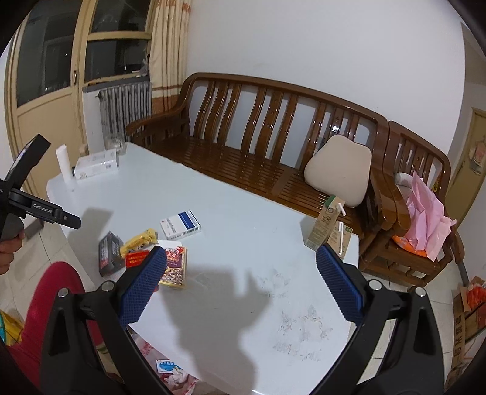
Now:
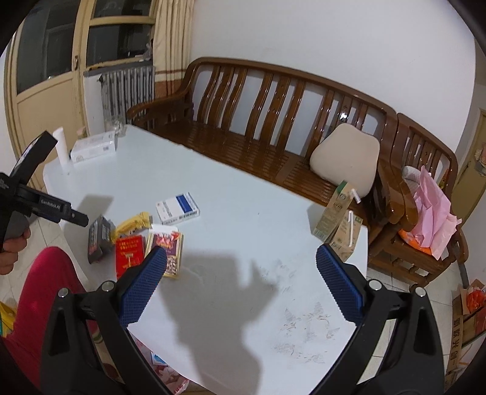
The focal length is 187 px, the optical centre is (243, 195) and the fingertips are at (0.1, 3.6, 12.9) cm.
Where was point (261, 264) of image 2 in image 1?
[258, 273]
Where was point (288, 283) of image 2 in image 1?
[283, 290]
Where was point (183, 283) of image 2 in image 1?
[189, 292]
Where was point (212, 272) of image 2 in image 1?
[215, 281]
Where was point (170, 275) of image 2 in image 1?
[176, 285]
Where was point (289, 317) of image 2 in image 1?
[285, 319]
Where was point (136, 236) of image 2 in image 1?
[144, 251]
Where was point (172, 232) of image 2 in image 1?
[177, 246]
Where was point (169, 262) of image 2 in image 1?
[176, 274]
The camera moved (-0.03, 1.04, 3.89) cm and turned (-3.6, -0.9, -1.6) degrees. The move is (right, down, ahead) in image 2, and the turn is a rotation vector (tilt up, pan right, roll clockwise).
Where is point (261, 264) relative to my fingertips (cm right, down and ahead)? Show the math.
In image 1: (258, 273)
Lens distortion: small
With the camera's turn undone = (258, 273) rotated by (3.6, 0.9, 1.6) degrees = (259, 260)
Shift in y = 260 - 264 = -4 px, too small to triangulate
Depth by eye ~ 32.8 cm
Right of the camera ~ 3.4 cm
Down from the camera ~ 12.8 cm
From the fingertips = (right, down, depth) - fingertips = (3.4, 12.8, 32.8) - (0.1, 3.6, 12.9) = (3.3, 9.2, 19.9) cm
Is that point where the fingertips would close? no
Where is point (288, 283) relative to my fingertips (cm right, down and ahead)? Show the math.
In image 1: (283, 290)
Lens distortion: too large to triangulate
Depth by eye ~ 30.2 cm
Right of the camera ~ 8.1 cm
Down from the camera ~ 15.8 cm
From the fingertips = (right, down, depth) - fingertips = (8.1, 15.8, 30.2) - (0.1, 3.6, 12.9) = (8.0, 12.2, 17.3) cm
Is that point where the fingertips would close? no
